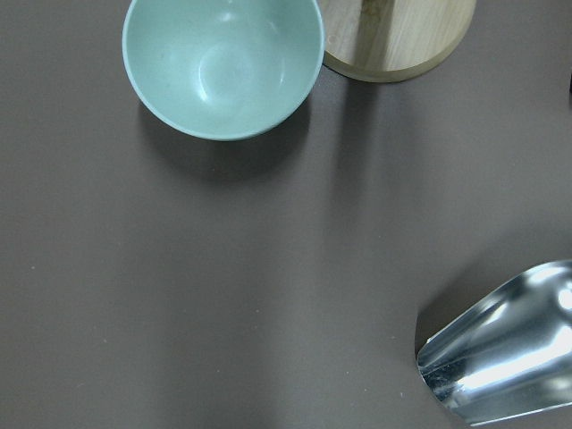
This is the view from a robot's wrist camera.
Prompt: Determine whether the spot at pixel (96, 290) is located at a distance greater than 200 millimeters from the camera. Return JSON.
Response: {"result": true}

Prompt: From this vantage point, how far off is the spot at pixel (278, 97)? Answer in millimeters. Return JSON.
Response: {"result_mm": 309}

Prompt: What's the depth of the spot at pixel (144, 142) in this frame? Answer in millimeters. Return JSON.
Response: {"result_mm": 327}

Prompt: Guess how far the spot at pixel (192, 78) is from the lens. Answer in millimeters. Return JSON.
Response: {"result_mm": 318}

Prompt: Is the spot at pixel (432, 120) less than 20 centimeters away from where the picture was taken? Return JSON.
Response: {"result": false}

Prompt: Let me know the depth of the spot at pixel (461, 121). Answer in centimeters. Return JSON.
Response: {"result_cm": 32.3}

